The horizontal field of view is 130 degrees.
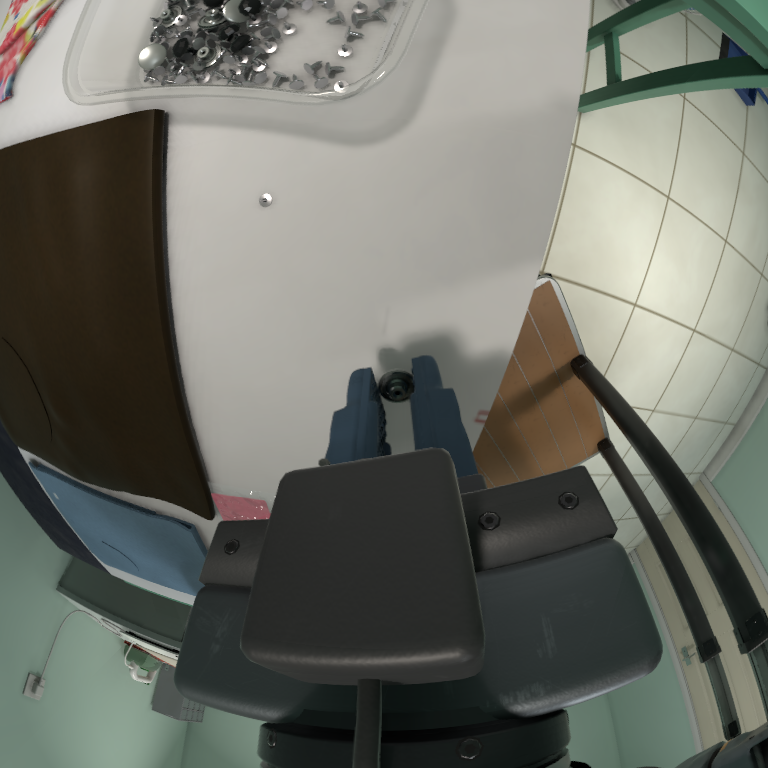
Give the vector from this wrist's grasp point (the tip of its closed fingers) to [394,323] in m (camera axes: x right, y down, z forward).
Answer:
(0.000, -0.038, 0.042)

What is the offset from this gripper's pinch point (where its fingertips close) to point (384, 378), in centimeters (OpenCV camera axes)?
(-0.6, -0.4, -0.6)

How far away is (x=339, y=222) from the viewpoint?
0.549ft

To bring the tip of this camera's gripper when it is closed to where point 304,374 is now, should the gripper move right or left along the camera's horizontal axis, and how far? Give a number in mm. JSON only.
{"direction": "left", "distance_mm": 59}

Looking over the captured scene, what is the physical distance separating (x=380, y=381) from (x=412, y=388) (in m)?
0.015

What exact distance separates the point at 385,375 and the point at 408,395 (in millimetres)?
16

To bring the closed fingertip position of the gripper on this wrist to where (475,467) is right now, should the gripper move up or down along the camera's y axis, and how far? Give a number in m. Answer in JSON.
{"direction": "down", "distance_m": 0.022}

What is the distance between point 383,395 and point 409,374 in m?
0.016

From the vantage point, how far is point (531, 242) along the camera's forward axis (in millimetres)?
171

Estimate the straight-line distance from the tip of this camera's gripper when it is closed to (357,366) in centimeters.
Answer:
6.4

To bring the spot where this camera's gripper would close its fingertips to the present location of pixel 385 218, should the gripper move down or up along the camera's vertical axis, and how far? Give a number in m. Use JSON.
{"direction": "up", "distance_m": 0.090}

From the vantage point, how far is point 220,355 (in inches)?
8.30

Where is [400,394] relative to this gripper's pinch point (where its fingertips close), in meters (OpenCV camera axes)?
(0.001, 0.003, -0.006)

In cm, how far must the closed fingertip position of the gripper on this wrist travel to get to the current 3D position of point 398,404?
7.5

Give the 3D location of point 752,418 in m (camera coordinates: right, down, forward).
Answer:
(2.144, 0.201, 1.103)

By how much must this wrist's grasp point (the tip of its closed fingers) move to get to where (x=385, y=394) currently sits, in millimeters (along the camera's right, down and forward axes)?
(-6, 3, 0)

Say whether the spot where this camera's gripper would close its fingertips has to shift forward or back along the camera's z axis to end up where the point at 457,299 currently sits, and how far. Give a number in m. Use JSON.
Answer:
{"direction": "forward", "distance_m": 0.033}

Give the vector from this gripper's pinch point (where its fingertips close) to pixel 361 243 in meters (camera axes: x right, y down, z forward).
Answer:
(-0.019, -0.079, 0.016)

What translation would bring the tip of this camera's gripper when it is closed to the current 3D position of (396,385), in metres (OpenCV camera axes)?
(-0.001, -0.001, -0.008)

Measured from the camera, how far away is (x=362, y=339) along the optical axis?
0.675 ft
